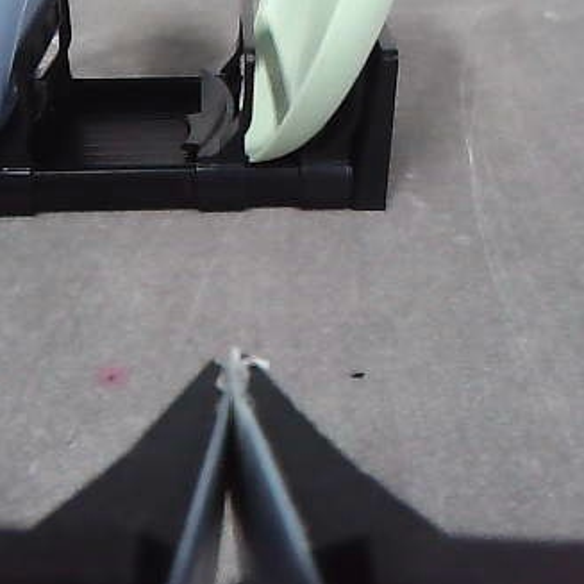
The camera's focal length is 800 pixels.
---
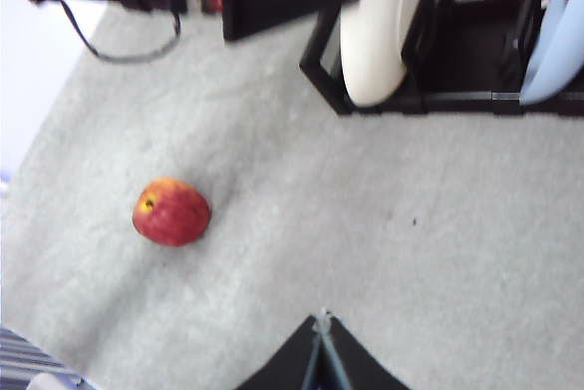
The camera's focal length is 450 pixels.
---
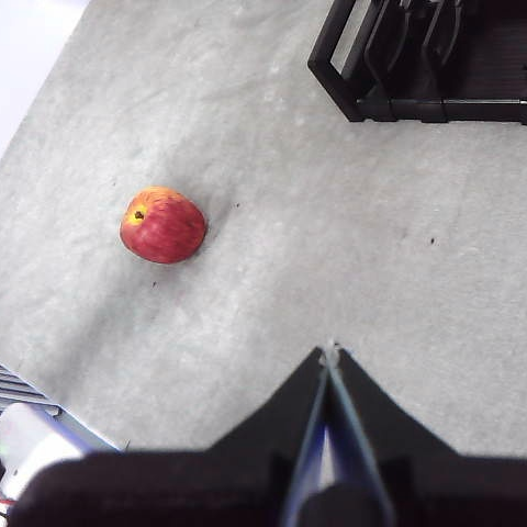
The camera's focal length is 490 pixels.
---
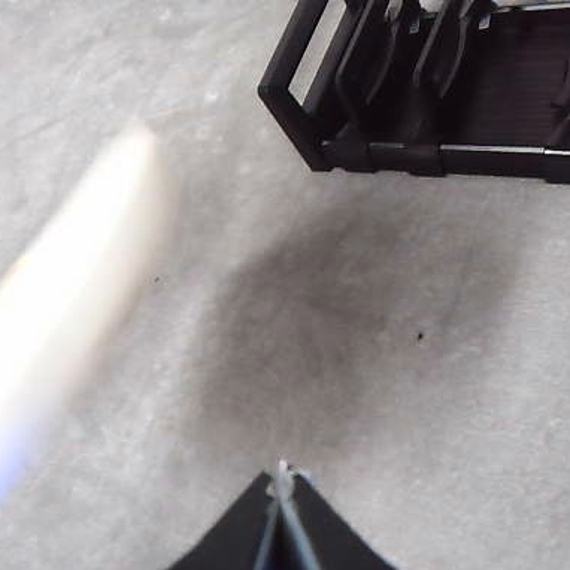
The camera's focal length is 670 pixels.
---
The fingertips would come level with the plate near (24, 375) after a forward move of 15.2 centimeters.
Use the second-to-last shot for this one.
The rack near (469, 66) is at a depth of 42.2 centimeters.
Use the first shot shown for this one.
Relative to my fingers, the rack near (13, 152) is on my left.
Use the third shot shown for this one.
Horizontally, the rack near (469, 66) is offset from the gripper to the right.
